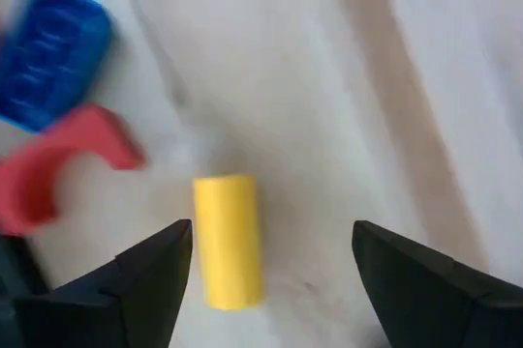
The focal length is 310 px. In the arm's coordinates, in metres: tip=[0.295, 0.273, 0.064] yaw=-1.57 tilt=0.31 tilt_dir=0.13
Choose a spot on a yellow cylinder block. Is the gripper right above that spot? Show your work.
Yellow cylinder block: pixel (225, 193)
Going straight down, the gripper lands at: (268, 207)
Gap right in the picture ≈ -0.020 m
Gap up in the picture ≈ 0.010 m
Picture right, in the arm's axes = (cos(yaw), sin(yaw)) = (cos(-1.57), sin(-1.57)) = (0.001, -1.000)
Picture up, in the arm's axes = (-sin(yaw), cos(yaw)) = (1.000, 0.001)
Move = gap right × picture right + gap up × picture up = -0.020 × (0.001, -1.000) + 0.010 × (1.000, 0.001) = (0.010, 0.020) m
Goal = tip + move = (0.295, 0.273) + (0.010, 0.020) = (0.305, 0.293) m
Distance to move = √(0.010² + 0.020²) = 0.022 m
Lined up (within 0.02 m)? 0.022 ≥ 0.02, so no
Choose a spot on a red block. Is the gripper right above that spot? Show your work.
Red block: pixel (12, 183)
Going straight down, the gripper lands at: (268, 207)
Gap right in the picture ≈ -0.110 m
Gap up in the picture ≈ 0.015 m
Picture right, in the arm's axes = (cos(yaw), sin(yaw)) = (cos(-1.57), sin(-1.57)) = (0.001, -1.000)
Picture up, in the arm's axes = (-sin(yaw), cos(yaw)) = (1.000, 0.001)
Move = gap right × picture right + gap up × picture up = -0.110 × (0.001, -1.000) + 0.015 × (1.000, 0.001) = (0.015, 0.110) m
Goal = tip + move = (0.295, 0.273) + (0.015, 0.110) = (0.310, 0.383) m
Distance to move = √(0.015² + 0.110²) = 0.111 m
Lined up (within 0.02 m)? 0.111 ≥ 0.02, so no
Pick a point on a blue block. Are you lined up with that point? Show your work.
Blue block: pixel (46, 62)
Going straight down, the gripper lands at: (268, 207)
Gap right in the picture ≈ -0.101 m
Gap up in the picture ≈ 0.070 m
Picture right, in the arm's axes = (cos(yaw), sin(yaw)) = (cos(-1.57), sin(-1.57)) = (0.001, -1.000)
Picture up, in the arm's axes = (-sin(yaw), cos(yaw)) = (1.000, 0.001)
Move = gap right × picture right + gap up × picture up = -0.101 × (0.001, -1.000) + 0.070 × (1.000, 0.001) = (0.070, 0.101) m
Goal = tip + move = (0.295, 0.273) + (0.070, 0.101) = (0.365, 0.374) m
Distance to move = √(0.070² + 0.101²) = 0.123 m
Lined up (within 0.02 m)? 0.123 ≥ 0.02, so no
